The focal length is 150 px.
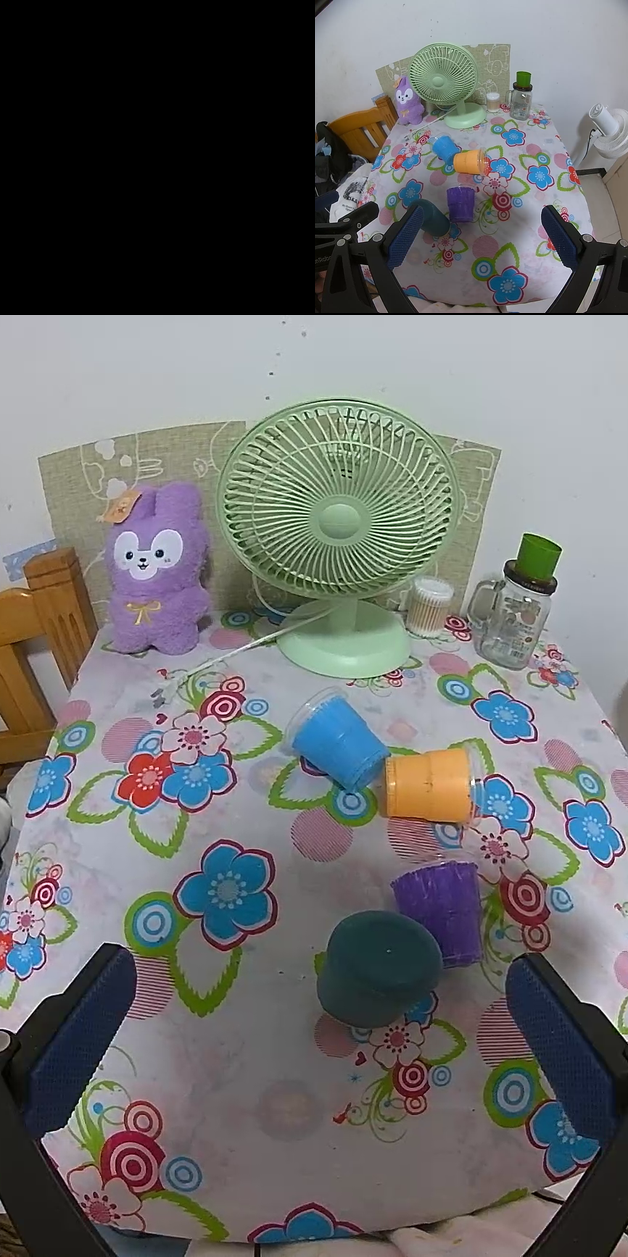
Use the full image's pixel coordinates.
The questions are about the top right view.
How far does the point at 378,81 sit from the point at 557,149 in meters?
0.83

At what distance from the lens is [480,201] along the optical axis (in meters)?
0.36

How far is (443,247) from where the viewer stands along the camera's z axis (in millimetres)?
292

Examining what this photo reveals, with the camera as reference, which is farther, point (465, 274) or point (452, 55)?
point (452, 55)

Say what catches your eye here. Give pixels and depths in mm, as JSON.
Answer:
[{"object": "orange cup", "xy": [470, 160], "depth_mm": 374}, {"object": "blue cup", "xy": [445, 148], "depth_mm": 421}, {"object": "purple cup", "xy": [460, 205], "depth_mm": 300}]

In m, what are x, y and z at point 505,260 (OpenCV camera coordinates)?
(0.070, 0.223, 0.256)

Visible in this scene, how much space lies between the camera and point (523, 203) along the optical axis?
33.9cm

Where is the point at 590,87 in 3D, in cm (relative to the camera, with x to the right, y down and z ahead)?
(59.6, -36.8, 51.5)

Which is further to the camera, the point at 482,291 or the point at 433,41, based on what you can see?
the point at 433,41

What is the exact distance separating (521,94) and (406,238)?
52.9 centimetres

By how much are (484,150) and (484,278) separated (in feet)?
1.20

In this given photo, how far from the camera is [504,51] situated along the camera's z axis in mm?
474

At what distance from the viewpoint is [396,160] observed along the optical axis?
495 mm

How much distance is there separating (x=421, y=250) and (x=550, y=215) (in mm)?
326

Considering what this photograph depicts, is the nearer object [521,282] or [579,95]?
[521,282]

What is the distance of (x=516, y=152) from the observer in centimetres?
45.0

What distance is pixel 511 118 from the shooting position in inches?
22.46

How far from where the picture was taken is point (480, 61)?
20.22 inches
